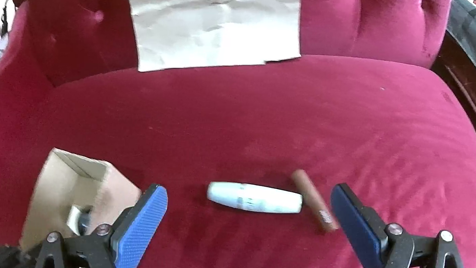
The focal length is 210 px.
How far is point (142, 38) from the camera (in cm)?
33.9
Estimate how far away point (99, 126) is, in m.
0.28
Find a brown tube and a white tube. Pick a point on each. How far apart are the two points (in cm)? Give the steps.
Brown tube: at (313, 199), depth ≈ 19.2 cm
White tube: at (241, 196), depth ≈ 19.1 cm
Gap across the image ≈ 7.1 cm
Depth gap = 19.2 - 19.1 = 0.1 cm
Straight-line distance = √(gap across the image² + depth gap²) = √(7.1² + 0.1²) = 7.1 cm
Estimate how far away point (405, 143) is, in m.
0.23
